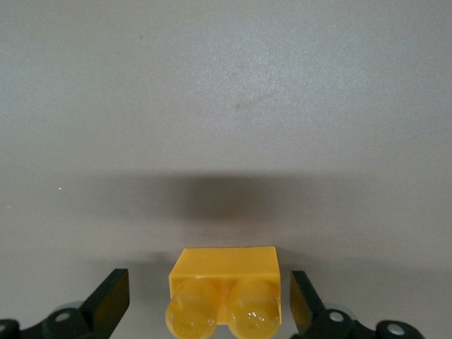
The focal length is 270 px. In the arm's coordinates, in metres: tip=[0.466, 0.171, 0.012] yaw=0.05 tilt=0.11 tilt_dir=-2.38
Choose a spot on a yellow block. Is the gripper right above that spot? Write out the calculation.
Yellow block: at (226, 289)
Going straight down, the gripper lands at: (211, 276)
Offset right in the picture ≈ 0.011 m
Offset up in the picture ≈ 0.001 m
Picture right, in the arm's axes = (cos(yaw), sin(yaw)) = (cos(0.05), sin(0.05)) = (0.999, 0.050)
Picture up, in the arm's axes = (-sin(yaw), cos(yaw)) = (-0.050, 0.999)
Move = offset right × picture right + offset up × picture up = 0.011 × (0.999, 0.050) + 0.001 × (-0.050, 0.999) = (0.011, 0.002) m
Target = tip + move = (0.466, 0.171) + (0.011, 0.002) = (0.477, 0.173) m
Length of the move = √(0.011² + 0.002²) = 0.011 m
Lined up (within 0.02 m)? 0.011 < 0.02, so yes
